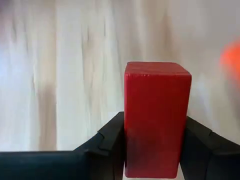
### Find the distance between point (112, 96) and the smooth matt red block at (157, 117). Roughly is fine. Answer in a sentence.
Going straight from point (112, 96) to the smooth matt red block at (157, 117) covers 144 mm.

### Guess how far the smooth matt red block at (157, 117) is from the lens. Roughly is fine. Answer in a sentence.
Relative to the camera, the smooth matt red block at (157, 117) sits at a depth of 75 mm.

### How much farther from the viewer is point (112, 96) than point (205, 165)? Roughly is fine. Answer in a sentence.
Seen from the camera, point (112, 96) lies further off than point (205, 165) by about 157 mm.

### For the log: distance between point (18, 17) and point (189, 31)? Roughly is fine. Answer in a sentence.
Point (189, 31) lies at a distance from point (18, 17) of about 291 mm.

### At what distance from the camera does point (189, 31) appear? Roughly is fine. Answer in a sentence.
By my estimate, point (189, 31) is 205 mm from the camera.

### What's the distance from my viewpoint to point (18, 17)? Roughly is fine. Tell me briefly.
Point (18, 17) appears at a camera distance of 301 mm.

